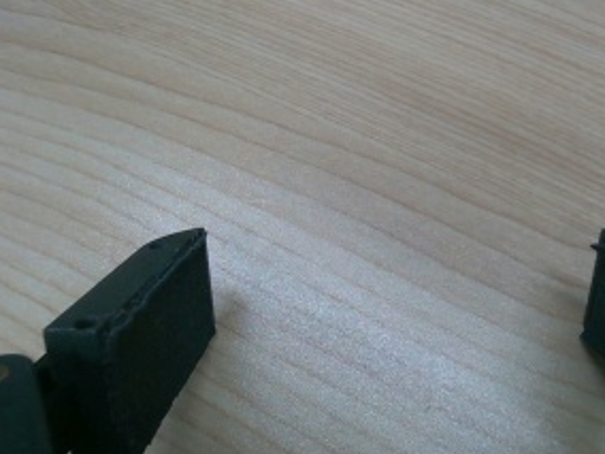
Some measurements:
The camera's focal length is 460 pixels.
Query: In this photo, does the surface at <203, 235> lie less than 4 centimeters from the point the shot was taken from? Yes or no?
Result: No
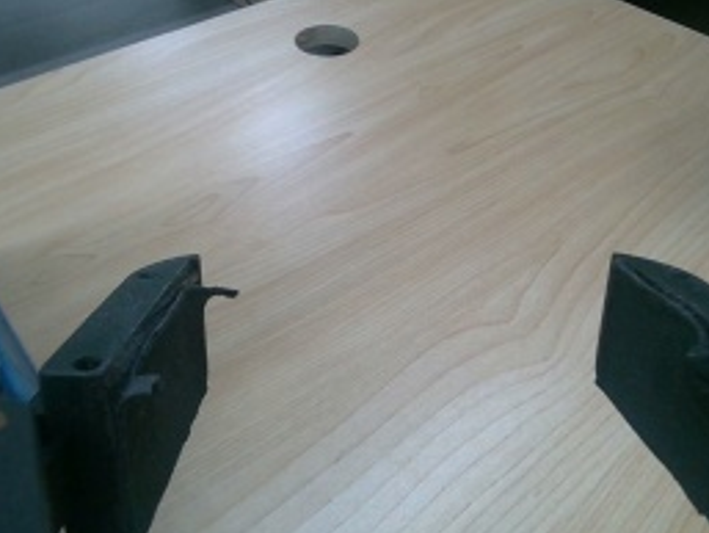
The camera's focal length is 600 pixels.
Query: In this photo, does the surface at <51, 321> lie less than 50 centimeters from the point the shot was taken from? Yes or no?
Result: Yes
